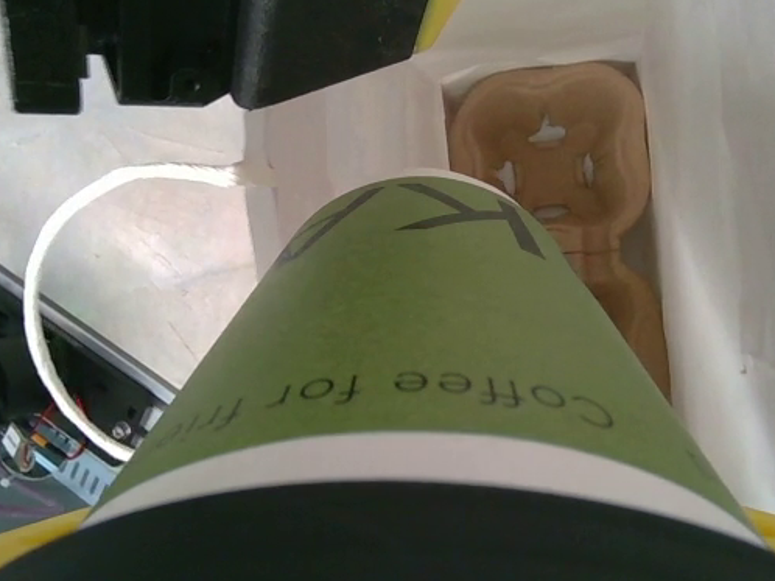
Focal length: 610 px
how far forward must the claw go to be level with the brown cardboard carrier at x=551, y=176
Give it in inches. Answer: The brown cardboard carrier at x=551, y=176 is 12 in ahead.
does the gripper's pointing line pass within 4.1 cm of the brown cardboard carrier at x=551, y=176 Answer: Nope
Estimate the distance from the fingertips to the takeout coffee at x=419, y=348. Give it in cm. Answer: Roughly 4 cm.
